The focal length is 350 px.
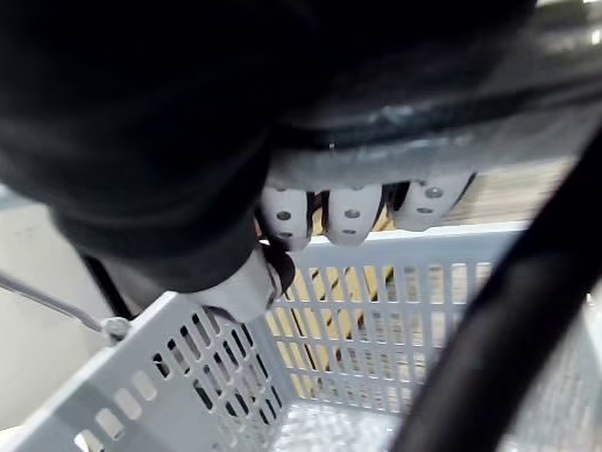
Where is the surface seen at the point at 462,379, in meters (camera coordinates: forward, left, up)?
(0.043, -0.020, -0.019)

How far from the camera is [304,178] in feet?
0.23

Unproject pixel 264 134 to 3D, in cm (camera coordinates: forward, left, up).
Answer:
(6.2, 0.6, 1.6)

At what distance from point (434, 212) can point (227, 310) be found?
0.216 ft

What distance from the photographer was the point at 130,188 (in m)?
0.06

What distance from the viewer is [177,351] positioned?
25.9cm

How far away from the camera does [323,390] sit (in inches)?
13.65

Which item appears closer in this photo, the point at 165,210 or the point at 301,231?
the point at 165,210

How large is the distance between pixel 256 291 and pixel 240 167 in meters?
0.05

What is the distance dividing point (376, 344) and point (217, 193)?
0.26 m

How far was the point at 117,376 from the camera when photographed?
0.21 m

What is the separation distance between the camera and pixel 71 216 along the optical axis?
6.2 centimetres

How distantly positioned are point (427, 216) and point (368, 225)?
17mm

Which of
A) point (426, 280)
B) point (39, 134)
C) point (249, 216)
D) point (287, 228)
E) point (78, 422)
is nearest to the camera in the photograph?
point (39, 134)

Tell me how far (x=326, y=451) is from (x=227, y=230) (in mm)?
317

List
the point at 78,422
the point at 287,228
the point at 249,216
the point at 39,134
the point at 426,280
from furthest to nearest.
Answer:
the point at 426,280 → the point at 78,422 → the point at 287,228 → the point at 249,216 → the point at 39,134

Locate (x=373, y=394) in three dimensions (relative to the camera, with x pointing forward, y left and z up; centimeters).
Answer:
(31.9, -6.7, -15.6)

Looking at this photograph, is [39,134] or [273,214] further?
[273,214]

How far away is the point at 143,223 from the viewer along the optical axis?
0.06 m

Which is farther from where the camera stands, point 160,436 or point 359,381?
point 359,381

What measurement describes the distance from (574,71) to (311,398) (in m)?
0.37

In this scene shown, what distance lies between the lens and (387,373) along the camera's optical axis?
31.2 centimetres

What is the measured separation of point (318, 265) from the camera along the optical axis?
0.952 ft
